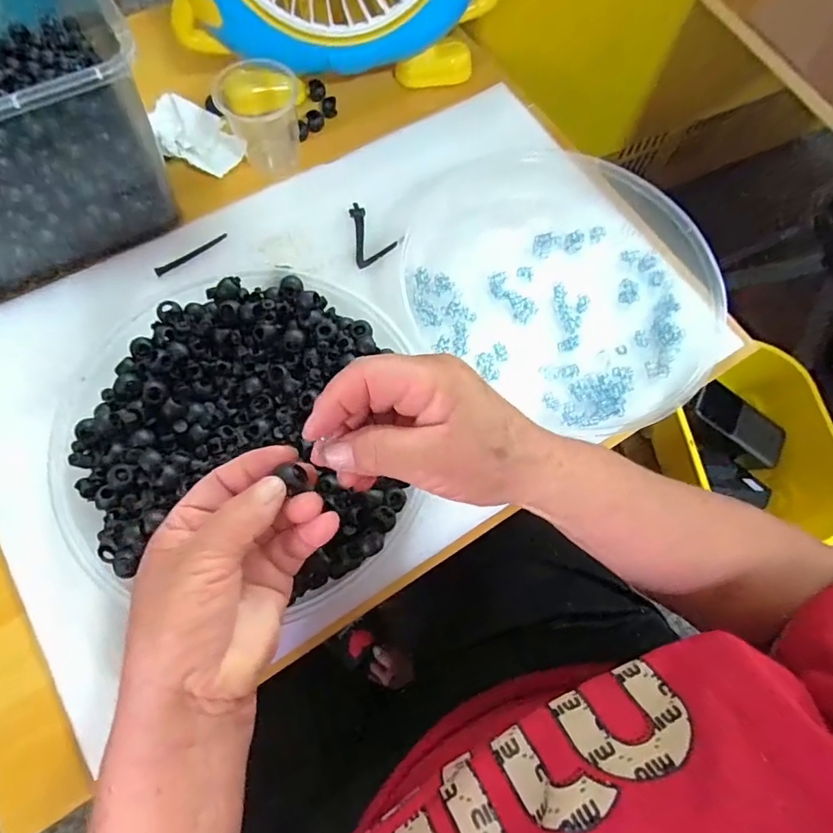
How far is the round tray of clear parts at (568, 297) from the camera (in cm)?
39.9
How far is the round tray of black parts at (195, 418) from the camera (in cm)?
33.4
